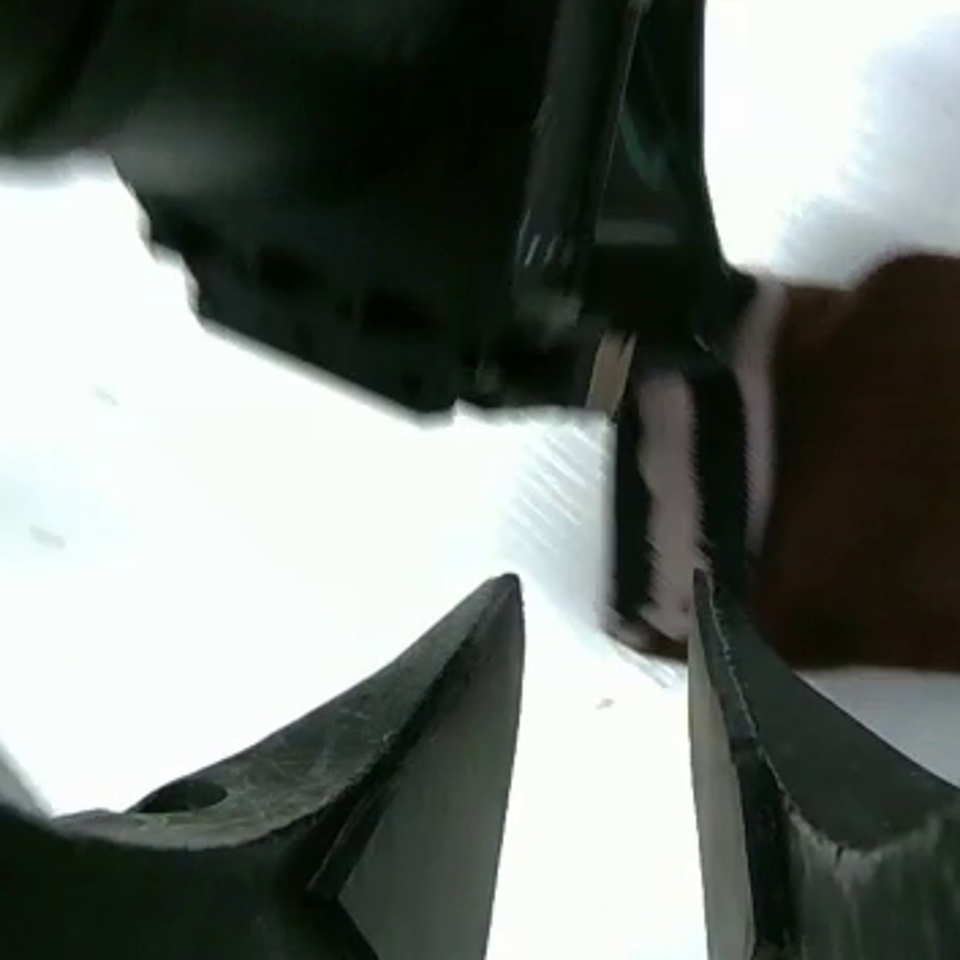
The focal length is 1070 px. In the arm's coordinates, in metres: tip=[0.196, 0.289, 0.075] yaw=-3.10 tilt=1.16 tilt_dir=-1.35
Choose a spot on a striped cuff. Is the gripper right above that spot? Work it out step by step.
Striped cuff: at (692, 466)
Going straight down, the gripper lands at: (737, 648)
Error right in the picture ≈ -0.004 m
Error up in the picture ≈ 0.032 m
Picture right, in the arm's axes = (cos(yaw), sin(yaw)) = (cos(-3.10), sin(-3.10)) = (-0.999, -0.042)
Picture up, in the arm's axes = (-sin(yaw), cos(yaw)) = (0.042, -0.999)
Move = error right * picture right + error up * picture up = -0.004 * (-0.999, -0.042) + 0.032 * (0.042, -0.999) = (0.005, -0.032) m
Target = tip + move = (0.196, 0.289) + (0.005, -0.032) = (0.201, 0.257) m
Distance to move = sqrt(0.005^2 + (-0.032)^2) = 0.032 m
Lined up (within 0.02 m)? 0.032 >= 0.02, so no
